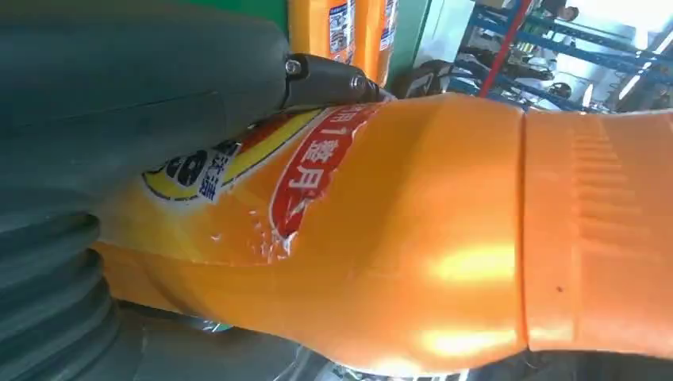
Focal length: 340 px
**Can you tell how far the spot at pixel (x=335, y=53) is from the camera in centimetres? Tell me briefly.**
The depth is 37.4 centimetres.

